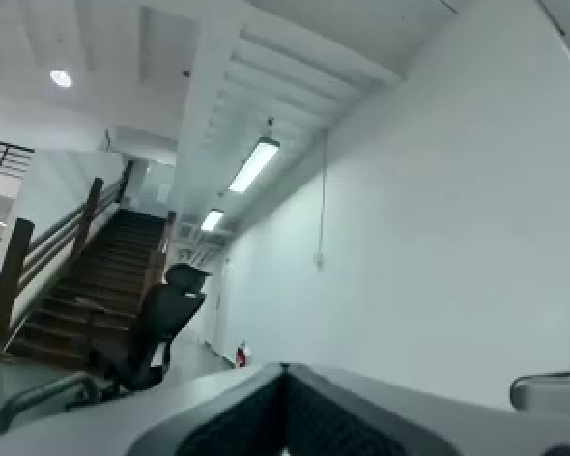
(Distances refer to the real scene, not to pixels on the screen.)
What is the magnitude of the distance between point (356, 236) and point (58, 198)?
3310 mm

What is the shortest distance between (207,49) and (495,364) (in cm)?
220.5

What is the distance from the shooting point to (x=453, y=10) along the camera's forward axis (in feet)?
4.323

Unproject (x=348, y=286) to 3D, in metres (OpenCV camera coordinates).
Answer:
(0.412, 0.384, 1.840)

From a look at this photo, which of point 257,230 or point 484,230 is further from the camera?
point 257,230

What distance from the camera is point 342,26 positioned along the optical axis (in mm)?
1567

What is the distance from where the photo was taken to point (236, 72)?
2.053 m

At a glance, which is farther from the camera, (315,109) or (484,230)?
(315,109)

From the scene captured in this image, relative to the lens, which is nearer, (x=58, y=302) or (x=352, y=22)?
(x=352, y=22)

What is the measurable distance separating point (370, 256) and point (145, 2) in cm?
196.7

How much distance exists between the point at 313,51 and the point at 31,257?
10.651 feet

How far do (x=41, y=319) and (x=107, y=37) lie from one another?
452.3 centimetres

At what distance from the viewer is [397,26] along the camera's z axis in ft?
4.932

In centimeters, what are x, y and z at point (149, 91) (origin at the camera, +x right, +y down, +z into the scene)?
(-287.8, -288.5, 552.6)

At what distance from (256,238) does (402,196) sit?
253.7 centimetres

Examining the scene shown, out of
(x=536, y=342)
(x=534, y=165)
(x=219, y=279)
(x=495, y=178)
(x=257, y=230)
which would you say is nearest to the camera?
(x=536, y=342)

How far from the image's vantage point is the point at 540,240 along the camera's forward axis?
2.733 ft

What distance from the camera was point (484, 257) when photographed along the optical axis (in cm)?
103.5

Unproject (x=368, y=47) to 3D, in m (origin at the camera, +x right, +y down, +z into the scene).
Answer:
(0.541, -1.184, 1.678)

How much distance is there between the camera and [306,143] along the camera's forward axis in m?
2.868

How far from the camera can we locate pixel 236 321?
12.690 feet

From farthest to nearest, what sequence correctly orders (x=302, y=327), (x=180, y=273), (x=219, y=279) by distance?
(x=219, y=279) → (x=302, y=327) → (x=180, y=273)

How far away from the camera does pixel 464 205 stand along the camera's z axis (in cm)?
116.6
